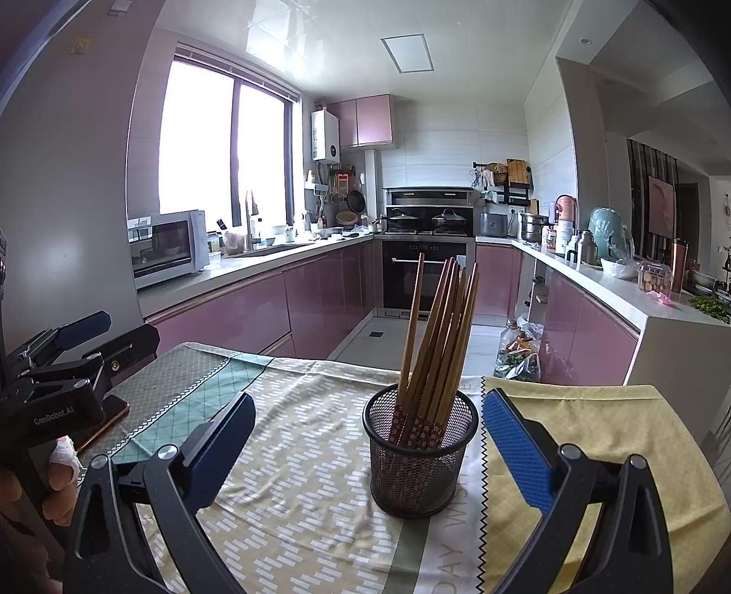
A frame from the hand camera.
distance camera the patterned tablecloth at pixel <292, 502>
21.2 cm
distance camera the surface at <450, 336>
22.9 cm
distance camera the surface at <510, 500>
19.5 cm
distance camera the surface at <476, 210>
248.9 cm
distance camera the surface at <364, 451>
27.8 cm
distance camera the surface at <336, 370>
42.2 cm
